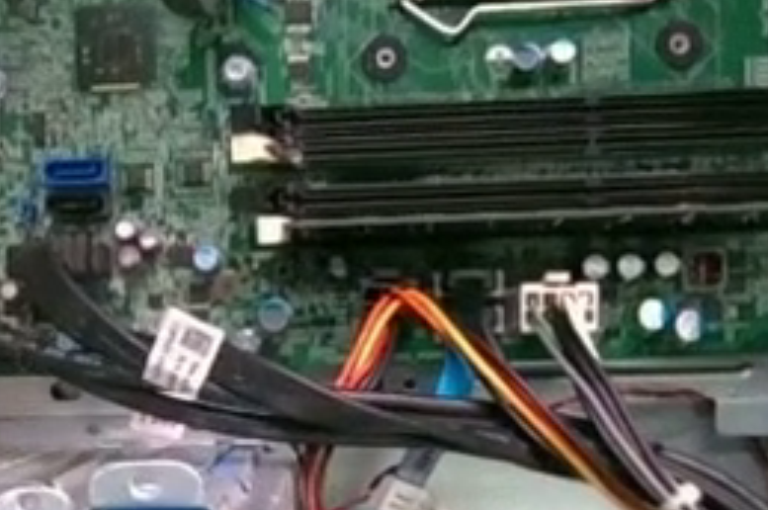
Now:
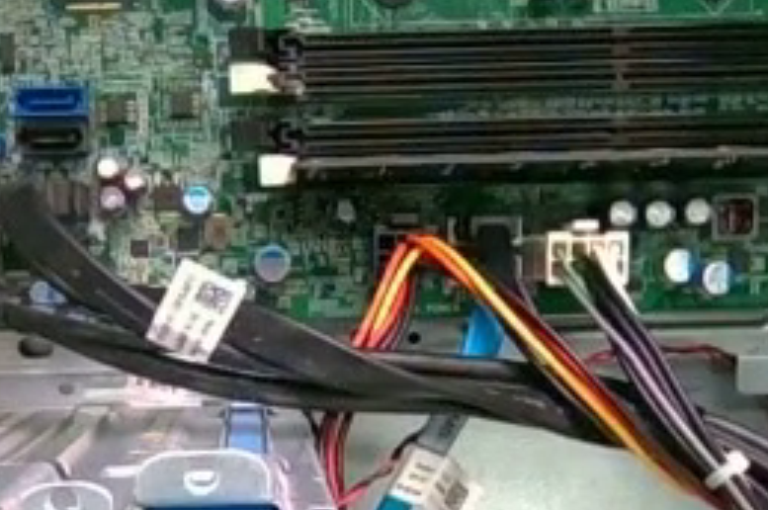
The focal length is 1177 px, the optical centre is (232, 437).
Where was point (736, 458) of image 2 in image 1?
[688, 489]
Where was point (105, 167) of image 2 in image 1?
[122, 229]
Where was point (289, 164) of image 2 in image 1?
[282, 224]
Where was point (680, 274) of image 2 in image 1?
[654, 322]
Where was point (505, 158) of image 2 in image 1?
[480, 217]
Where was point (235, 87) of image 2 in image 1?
[236, 156]
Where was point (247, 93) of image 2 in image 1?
[248, 161]
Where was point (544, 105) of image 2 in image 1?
[523, 168]
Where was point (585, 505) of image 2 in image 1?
out of view
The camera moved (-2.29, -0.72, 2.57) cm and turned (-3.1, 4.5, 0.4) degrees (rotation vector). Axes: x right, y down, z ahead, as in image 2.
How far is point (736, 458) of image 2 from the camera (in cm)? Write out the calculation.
Match in image 1: (688, 489)
Lens distortion: small
Without the rotation = (688, 489) rotated by (3.1, -4.5, -0.4) degrees = (584, 422)
Disparity in x = 584 - 736 = -152 px
Pixels from centre = 584 - 232 = 352 px
Depth = (focal length × move right - pixels from centre × move ahead) / disparity = (1177 × (-2.29) - 352 × 2.57) / (-152) = (-2695.33 - 904.64) / (-152) = -3599.97 / (-152) = 23.7 cm
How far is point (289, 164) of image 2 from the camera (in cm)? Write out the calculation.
Match in image 1: (282, 224)
Lens distortion: small
Without the rotation = (282, 224) rotated by (3.1, -4.5, -0.4) degrees = (188, 158)
Disparity in x = 188 - 289 = -101 px
Pixels from centre = 188 - 232 = -44 px
Depth = (focal length × move right - pixels from centre × move ahead) / disparity = (1177 × (-2.29) - (-44) × 2.57) / (-101) = (-2695.33 - (-113.08)) / (-101) = -2582.25 / (-101) = 25.6 cm
